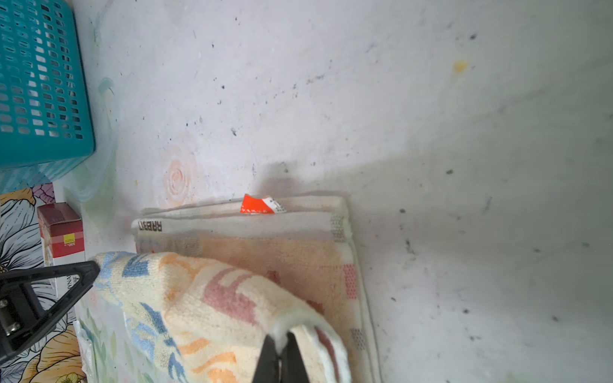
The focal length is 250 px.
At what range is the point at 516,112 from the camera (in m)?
0.094

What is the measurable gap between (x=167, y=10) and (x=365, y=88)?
0.186 m

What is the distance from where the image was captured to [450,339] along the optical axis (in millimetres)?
111

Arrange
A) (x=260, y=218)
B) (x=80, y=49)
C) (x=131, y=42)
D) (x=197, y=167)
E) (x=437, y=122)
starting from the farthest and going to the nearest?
(x=80, y=49) → (x=131, y=42) → (x=197, y=167) → (x=260, y=218) → (x=437, y=122)

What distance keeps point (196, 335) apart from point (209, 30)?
7.53 inches

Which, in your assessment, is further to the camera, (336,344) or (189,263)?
(189,263)

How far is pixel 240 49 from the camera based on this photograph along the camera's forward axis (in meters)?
0.159

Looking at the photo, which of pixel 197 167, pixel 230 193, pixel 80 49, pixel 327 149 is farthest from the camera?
pixel 80 49

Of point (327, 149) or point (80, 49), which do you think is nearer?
point (327, 149)

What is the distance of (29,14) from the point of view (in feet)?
0.890

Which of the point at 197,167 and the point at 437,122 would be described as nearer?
the point at 437,122

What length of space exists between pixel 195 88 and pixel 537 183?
0.201 m

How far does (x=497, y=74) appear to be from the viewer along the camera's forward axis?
9.6cm

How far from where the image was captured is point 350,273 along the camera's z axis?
127 mm

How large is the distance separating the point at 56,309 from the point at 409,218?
29.3 cm

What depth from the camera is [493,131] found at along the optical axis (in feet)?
0.322

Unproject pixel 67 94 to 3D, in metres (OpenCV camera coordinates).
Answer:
(-0.307, -0.117, 0.297)

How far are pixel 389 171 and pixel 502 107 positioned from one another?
0.136ft

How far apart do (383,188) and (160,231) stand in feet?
0.678

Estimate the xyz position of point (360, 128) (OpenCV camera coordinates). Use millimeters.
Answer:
(24, -27, 123)

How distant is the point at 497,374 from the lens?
0.103m

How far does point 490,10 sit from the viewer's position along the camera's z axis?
0.096 metres

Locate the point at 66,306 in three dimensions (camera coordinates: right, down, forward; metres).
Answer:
(-0.218, 0.097, 0.202)
